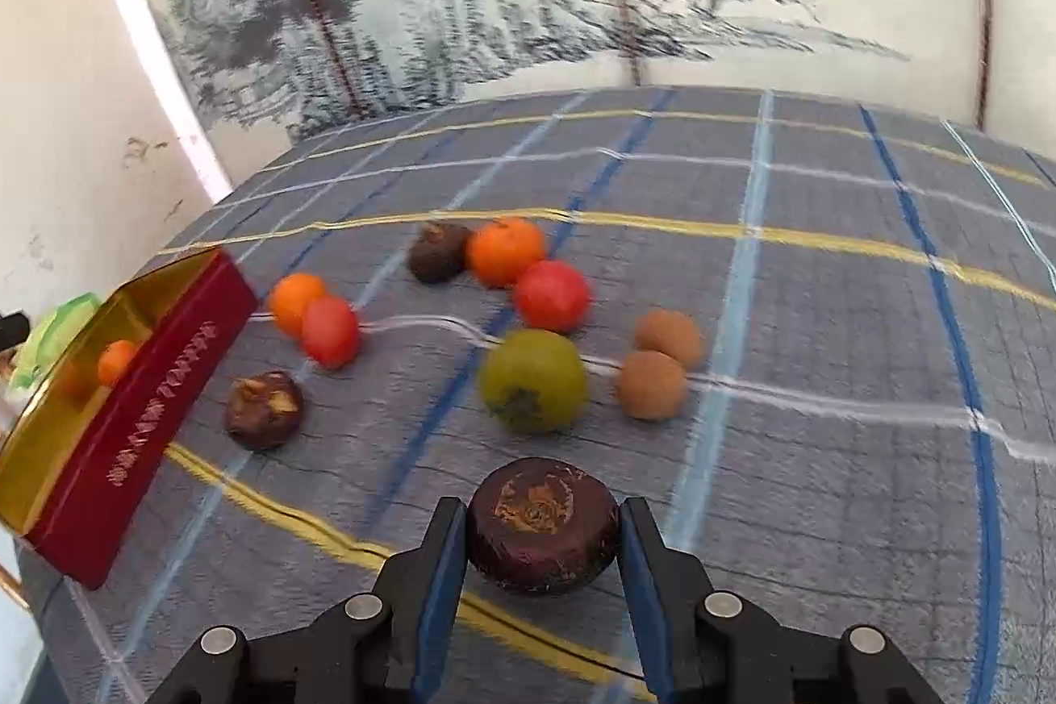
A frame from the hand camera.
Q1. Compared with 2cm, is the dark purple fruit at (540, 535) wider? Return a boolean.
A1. true

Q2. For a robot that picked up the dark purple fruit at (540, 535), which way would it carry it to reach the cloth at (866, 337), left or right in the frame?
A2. right

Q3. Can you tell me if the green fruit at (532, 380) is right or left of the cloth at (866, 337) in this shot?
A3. left

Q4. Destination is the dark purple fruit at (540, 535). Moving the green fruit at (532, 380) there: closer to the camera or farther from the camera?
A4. closer

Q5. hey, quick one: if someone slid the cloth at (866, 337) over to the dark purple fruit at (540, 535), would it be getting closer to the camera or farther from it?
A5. closer

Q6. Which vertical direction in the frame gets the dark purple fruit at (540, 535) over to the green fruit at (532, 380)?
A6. up

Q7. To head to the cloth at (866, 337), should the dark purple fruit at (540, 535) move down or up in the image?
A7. up

